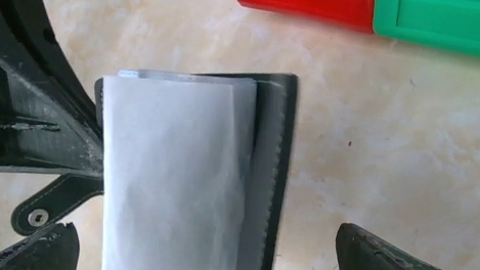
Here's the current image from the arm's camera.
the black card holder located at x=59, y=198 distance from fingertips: 94 millimeters
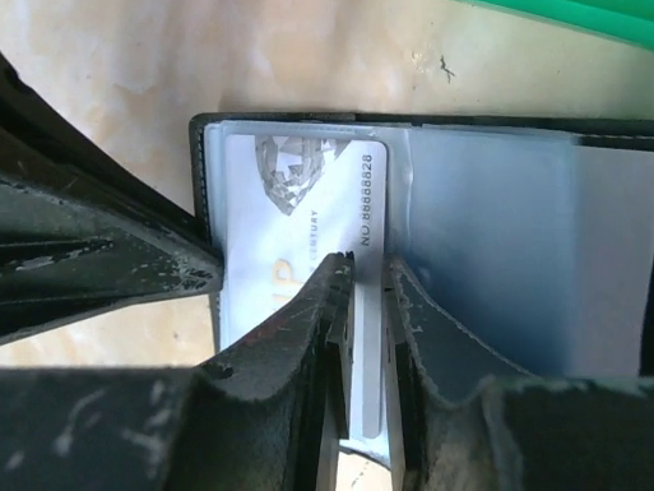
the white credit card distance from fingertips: 29 millimeters
